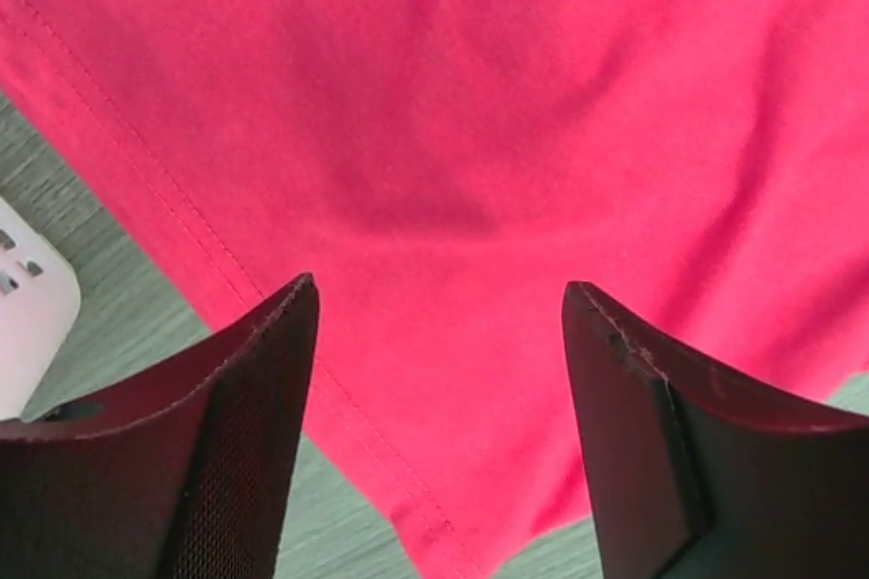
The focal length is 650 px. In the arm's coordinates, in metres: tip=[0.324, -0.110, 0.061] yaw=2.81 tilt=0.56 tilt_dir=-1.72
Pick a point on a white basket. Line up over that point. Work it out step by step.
White basket: pixel (5, 288)
Spot straight below the gripper: (463, 223)
Offset right in the picture ≈ -0.122 m
Offset up in the picture ≈ -0.011 m
Picture right, in the arm's axes = (cos(yaw), sin(yaw)) = (cos(2.81), sin(2.81)) = (-0.946, 0.326)
Picture up, in the arm's axes = (-sin(yaw), cos(yaw)) = (-0.326, -0.946)
Move = offset right × picture right + offset up × picture up = -0.122 × (-0.946, 0.326) + (-0.011) × (-0.326, -0.946) = (0.119, -0.029) m
New position = tip + move = (0.324, -0.110) + (0.119, -0.029) = (0.443, -0.139) m
Distance to move = √(0.119² + (-0.029)²) = 0.122 m
Lined up already (within 0.02 m)? 0.122 ≥ 0.02, so no
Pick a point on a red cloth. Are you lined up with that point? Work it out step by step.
Red cloth: pixel (452, 67)
Spot straight below the gripper: (463, 223)
Offset right in the picture ≈ -0.003 m
Offset up in the picture ≈ 0.046 m
Picture right, in the arm's axes = (cos(yaw), sin(yaw)) = (cos(2.81), sin(2.81)) = (-0.946, 0.326)
Picture up, in the arm's axes = (-sin(yaw), cos(yaw)) = (-0.326, -0.946)
Move = offset right × picture right + offset up × picture up = -0.003 × (-0.946, 0.326) + 0.046 × (-0.326, -0.946) = (-0.012, -0.044) m
New position = tip + move = (0.324, -0.110) + (-0.012, -0.044) = (0.312, -0.154) m
Distance to move = √((-0.012)² + (-0.044)²) = 0.046 m
Lined up (within 0.02 m)? 0.046 ≥ 0.02, so no
